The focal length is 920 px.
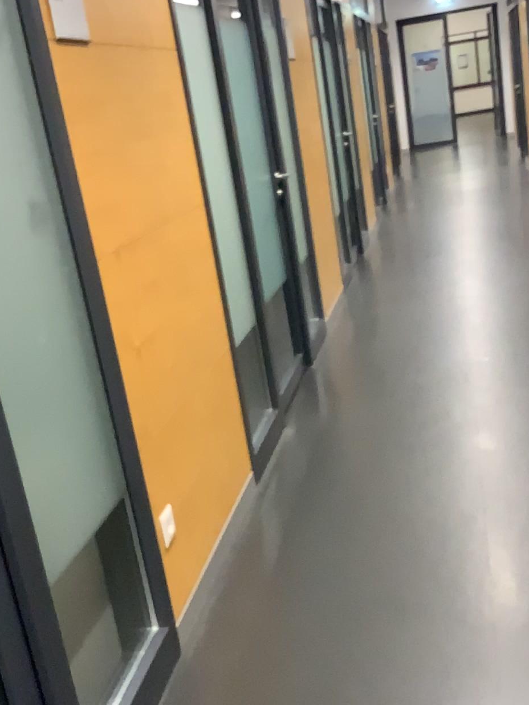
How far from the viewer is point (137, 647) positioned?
7.93 ft

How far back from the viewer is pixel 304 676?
228 cm

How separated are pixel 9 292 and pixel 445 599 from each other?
4.78 ft

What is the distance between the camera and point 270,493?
3.39 metres

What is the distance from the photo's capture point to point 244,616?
260 centimetres

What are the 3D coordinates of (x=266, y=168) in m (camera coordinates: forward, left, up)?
(4.28, -0.01, 0.85)

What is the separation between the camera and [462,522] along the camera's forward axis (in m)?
2.92

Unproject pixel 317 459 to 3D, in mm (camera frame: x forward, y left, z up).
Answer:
(3666, -213, -426)

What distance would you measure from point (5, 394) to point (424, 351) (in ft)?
11.0

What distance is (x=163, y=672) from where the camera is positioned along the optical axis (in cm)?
235

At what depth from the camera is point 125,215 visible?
236 cm

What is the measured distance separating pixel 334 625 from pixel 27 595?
1.05 m

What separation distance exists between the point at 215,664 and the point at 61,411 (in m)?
0.86

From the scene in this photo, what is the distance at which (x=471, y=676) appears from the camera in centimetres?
216

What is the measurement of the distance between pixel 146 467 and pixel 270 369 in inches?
64.1

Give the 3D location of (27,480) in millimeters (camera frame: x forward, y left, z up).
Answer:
(1767, 455, -245)

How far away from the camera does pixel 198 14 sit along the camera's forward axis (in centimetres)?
330

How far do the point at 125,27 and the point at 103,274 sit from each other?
729 millimetres
